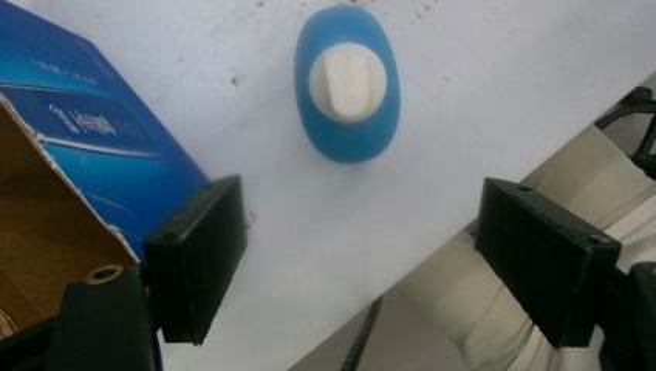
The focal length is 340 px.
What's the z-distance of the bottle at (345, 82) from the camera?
~13.3 cm.
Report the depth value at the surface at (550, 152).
~32.0 cm.
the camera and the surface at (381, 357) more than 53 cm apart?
Yes.
